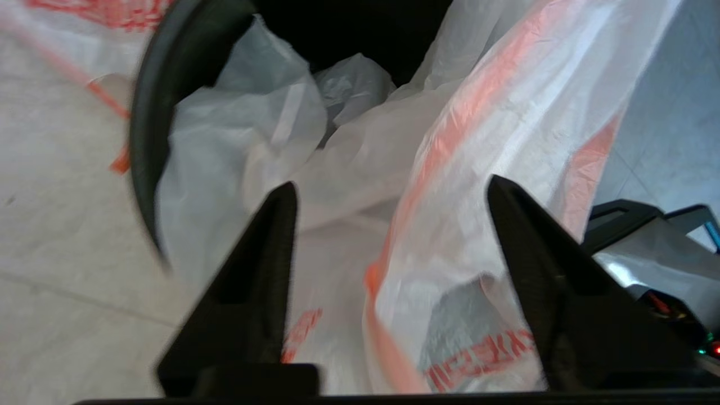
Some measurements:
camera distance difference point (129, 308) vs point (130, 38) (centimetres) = 13
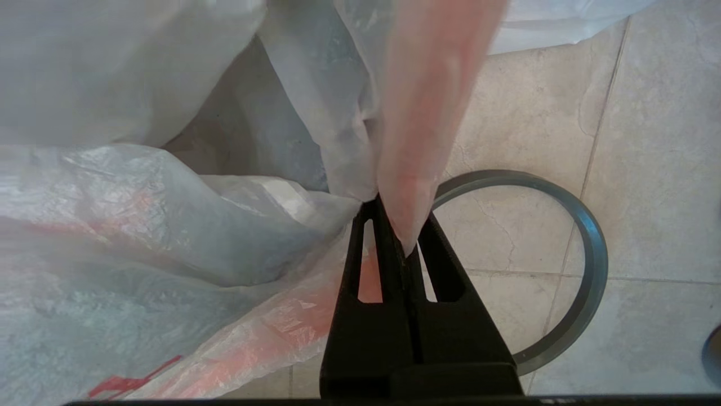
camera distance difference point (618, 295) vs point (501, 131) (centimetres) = 7
